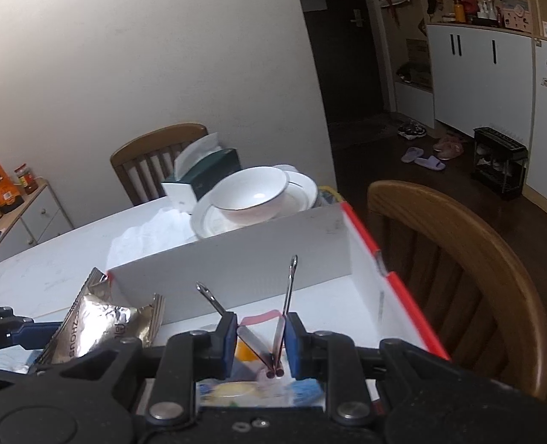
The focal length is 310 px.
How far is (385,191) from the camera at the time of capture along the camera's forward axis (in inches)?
20.35

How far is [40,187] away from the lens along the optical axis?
3.768ft

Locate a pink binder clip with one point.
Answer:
[263, 338]

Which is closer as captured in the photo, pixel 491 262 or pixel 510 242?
pixel 491 262

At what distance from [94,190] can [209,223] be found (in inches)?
42.74

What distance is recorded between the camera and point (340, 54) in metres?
2.618

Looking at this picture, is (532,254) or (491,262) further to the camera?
(532,254)

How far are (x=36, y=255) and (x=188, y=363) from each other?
2.750ft

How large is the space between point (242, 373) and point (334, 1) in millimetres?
3049

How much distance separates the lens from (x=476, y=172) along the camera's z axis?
1783 mm

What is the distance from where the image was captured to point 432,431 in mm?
43

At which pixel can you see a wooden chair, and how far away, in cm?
[464,268], 39.8 cm

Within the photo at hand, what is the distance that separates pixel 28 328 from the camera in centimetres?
15.2

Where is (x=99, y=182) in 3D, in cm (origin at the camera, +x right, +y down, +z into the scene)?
(-78.3, -19.0, 128.1)

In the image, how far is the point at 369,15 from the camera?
2440mm

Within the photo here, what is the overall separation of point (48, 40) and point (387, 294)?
57.57 inches

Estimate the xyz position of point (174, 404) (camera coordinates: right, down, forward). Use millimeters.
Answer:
(-20, 36, 53)

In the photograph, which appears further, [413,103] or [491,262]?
[413,103]

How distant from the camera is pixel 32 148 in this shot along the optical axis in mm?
1110
